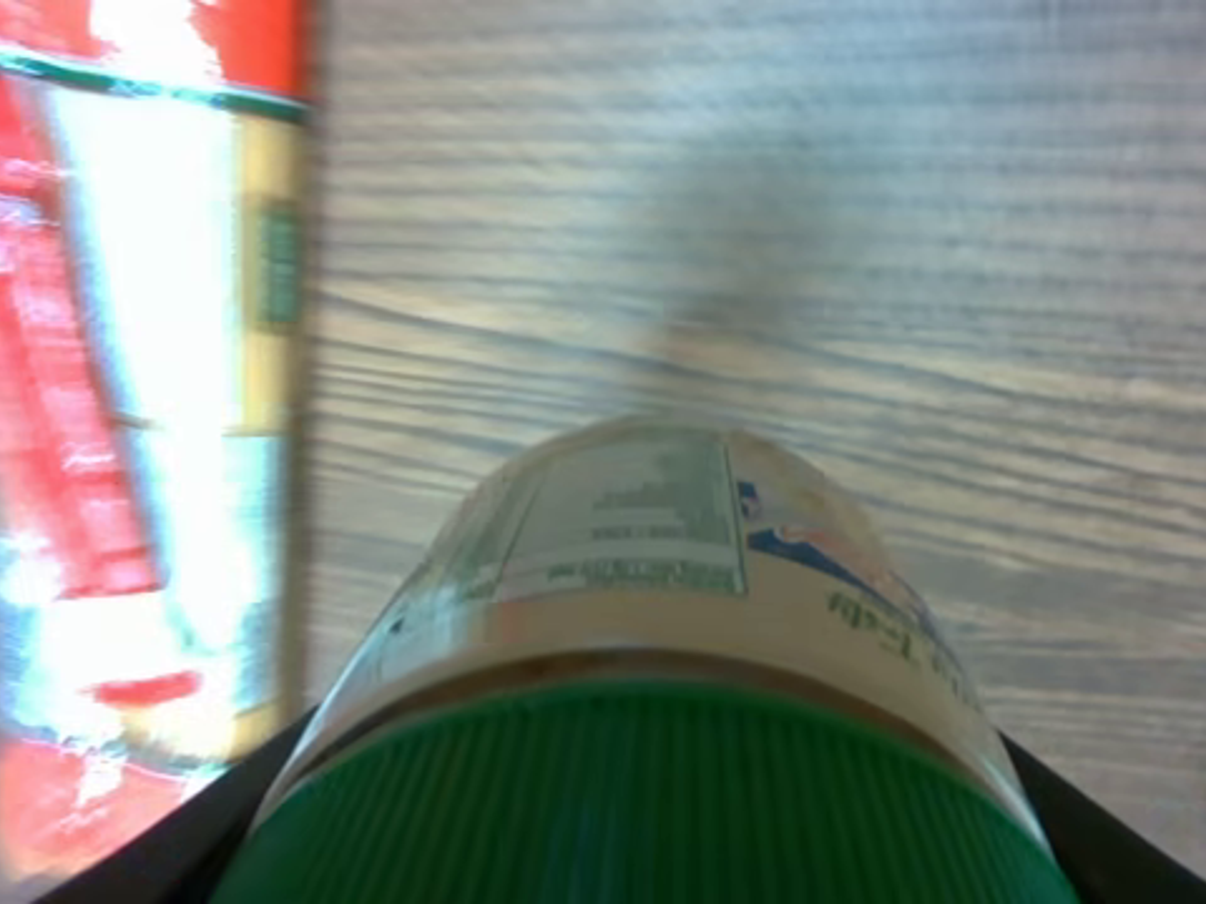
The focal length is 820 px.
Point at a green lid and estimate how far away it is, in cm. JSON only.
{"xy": [594, 789], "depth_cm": 5.3}
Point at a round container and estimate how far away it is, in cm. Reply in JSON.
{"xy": [649, 714], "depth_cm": 5.7}
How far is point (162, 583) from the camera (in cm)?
21.5
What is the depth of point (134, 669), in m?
0.223
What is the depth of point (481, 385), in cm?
22.6
